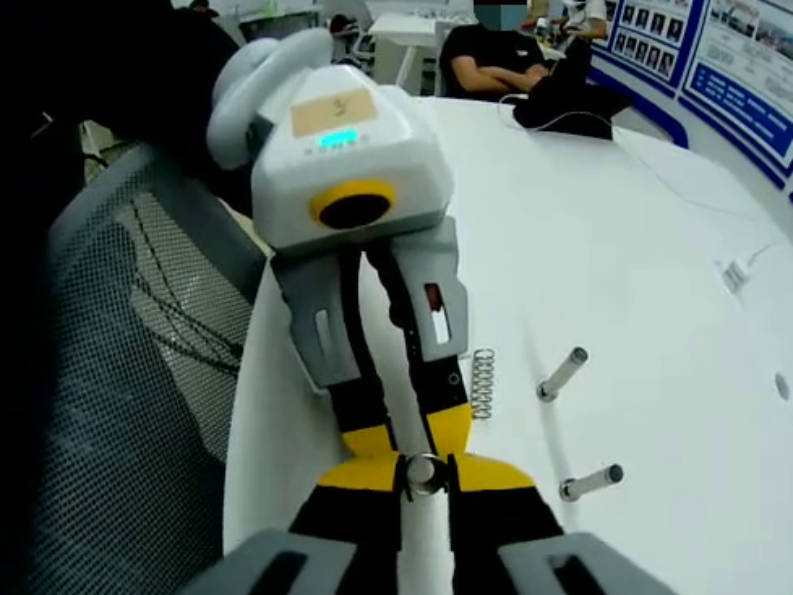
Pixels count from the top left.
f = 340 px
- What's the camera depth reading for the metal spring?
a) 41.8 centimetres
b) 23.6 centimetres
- b
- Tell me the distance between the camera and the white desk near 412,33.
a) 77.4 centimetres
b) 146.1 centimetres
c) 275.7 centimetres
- b
